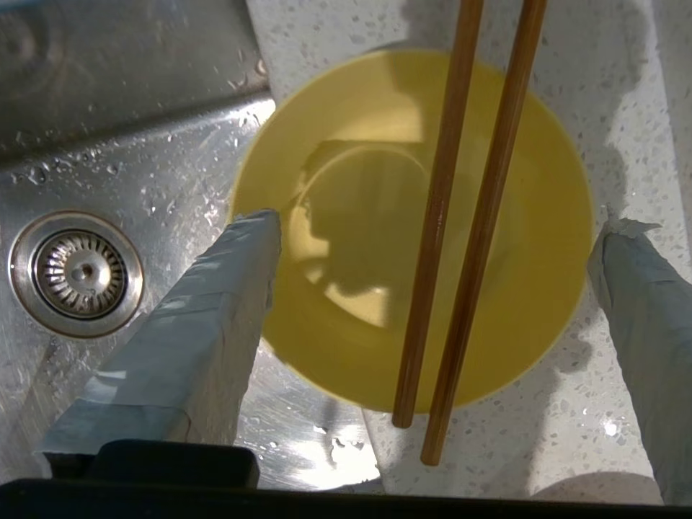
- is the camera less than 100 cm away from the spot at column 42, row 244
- yes
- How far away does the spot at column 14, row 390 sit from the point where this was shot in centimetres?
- 47.8 cm
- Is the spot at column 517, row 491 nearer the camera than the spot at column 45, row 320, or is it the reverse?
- the spot at column 517, row 491
